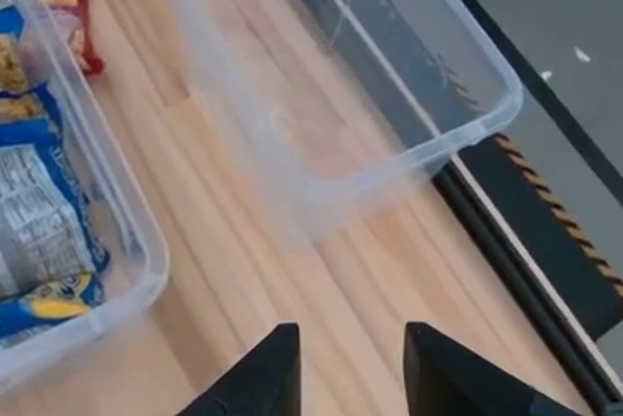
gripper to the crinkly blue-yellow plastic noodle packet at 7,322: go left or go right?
left
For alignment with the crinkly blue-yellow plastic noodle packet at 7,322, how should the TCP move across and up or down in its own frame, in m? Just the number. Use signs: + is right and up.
[-0.181, -0.095]
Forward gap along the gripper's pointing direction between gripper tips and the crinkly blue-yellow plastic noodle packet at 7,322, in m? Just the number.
0.186
